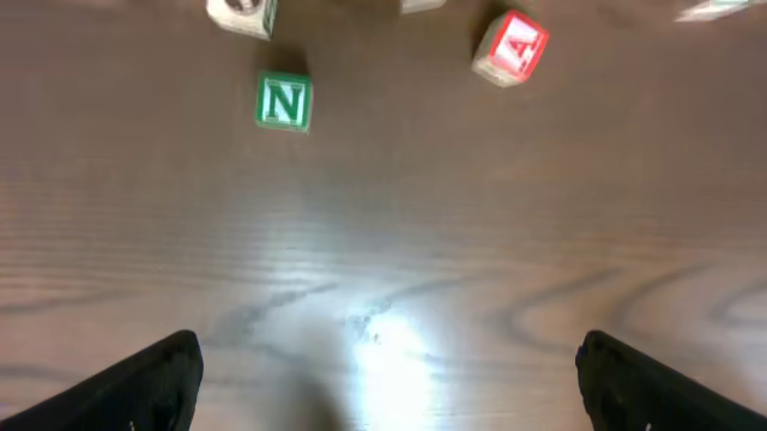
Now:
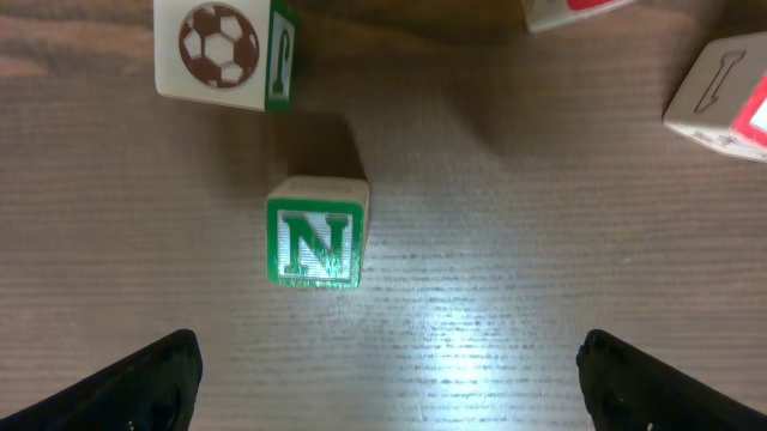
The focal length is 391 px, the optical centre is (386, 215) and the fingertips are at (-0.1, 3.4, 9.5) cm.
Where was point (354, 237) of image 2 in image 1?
[305, 100]
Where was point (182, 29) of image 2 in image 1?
out of view
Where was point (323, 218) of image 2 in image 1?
[289, 86]
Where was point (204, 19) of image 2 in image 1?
out of view
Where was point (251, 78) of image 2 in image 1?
[257, 6]
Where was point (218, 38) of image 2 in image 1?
out of view
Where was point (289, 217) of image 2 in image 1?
[271, 83]
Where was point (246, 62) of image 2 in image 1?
out of view
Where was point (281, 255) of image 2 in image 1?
[264, 106]
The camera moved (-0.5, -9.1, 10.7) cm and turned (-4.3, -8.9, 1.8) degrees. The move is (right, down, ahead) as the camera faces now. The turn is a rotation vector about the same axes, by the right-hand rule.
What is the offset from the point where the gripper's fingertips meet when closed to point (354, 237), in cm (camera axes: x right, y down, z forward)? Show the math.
In image 1: (305, 100)
Lens distortion: small
With the camera's turn undone = (305, 100) rotated by (4.3, 8.9, -1.8) degrees = (362, 72)
Shift in y = 72 - 237 = -165 px
Pixels from centre = 72 - 215 = -143 px
Depth = (focal length * move down - pixels from centre * move ahead) / shift = (391 * (-9.1) - (-143) * 10.7) / (-165) = (-3558.1 - (-1530.1)) / (-165) = -2028 / (-165) = 12.3 cm
Right of the camera = (x - centre x) * depth / focal length = (354 - 386) * 12.3 / 391 = -1.0 cm
Down from the camera = (y - centre y) * depth / focal length = (237 - 215) * 12.3 / 391 = 0.7 cm
Offset = (right, down, depth) - fingertips = (-1.0, 0.7, 12.3) - (-0.1, 3.4, 9.5) = (-0.9, -2.7, 2.8) cm
If I closed now, would that point be between the fingertips? no
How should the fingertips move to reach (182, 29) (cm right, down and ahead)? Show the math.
In image 1: out of view, so can't triangulate
Depth: about 10.1 cm
Right of the camera = (x - centre x) * depth / focal length = (182 - 386) * 10.1 / 391 = -5.3 cm
Down from the camera = (y - centre y) * depth / focal length = (29 - 215) * 10.1 / 391 = -4.8 cm
Offset = (right, down, depth) - fingertips = (-5.3, -4.8, 10.1) - (-0.1, 3.4, 9.5) = (-5.2, -8.2, 0.6) cm
If I closed now, would that point be between the fingertips? no
